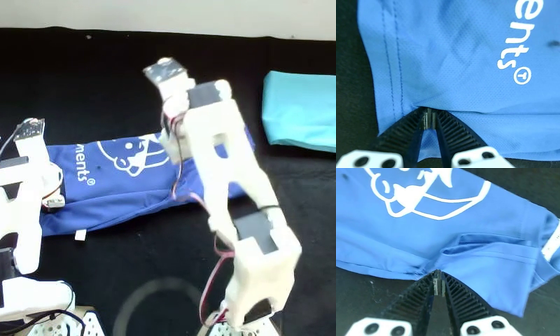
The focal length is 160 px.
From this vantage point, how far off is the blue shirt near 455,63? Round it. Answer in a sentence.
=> It's roughly 0.11 m from the lens.
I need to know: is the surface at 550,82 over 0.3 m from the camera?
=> No
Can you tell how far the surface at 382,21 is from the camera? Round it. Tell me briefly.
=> Depth: 0.09 m.
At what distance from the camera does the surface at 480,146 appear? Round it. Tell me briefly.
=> Depth: 0.08 m.
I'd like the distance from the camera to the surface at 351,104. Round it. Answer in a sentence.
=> Its depth is about 0.12 m.
